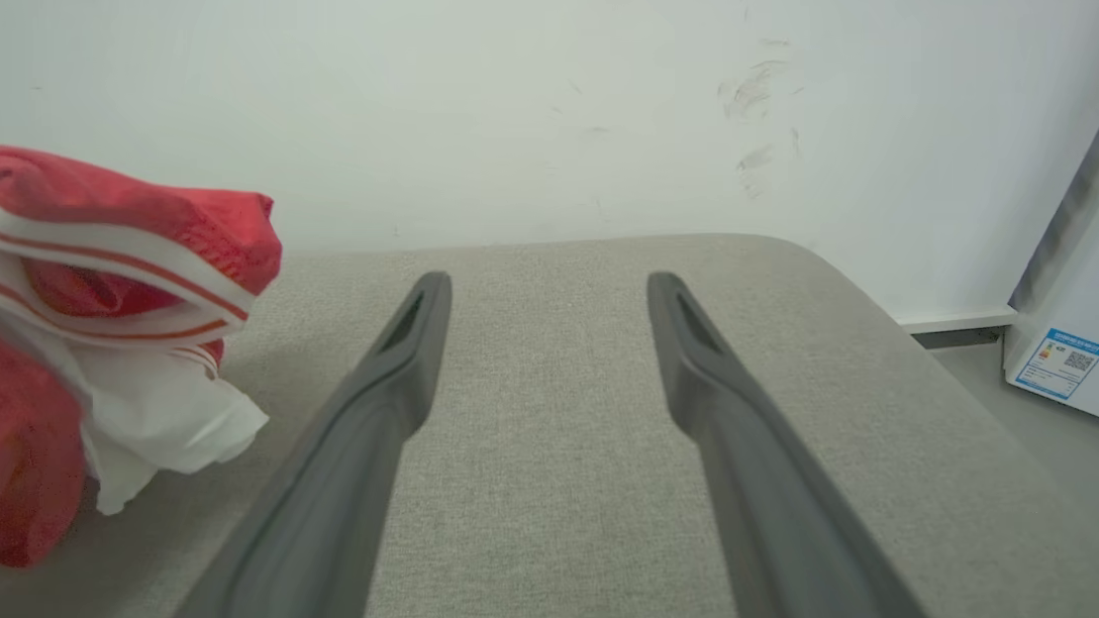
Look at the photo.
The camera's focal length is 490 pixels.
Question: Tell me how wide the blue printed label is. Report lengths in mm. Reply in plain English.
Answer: That'd be about 71 mm.

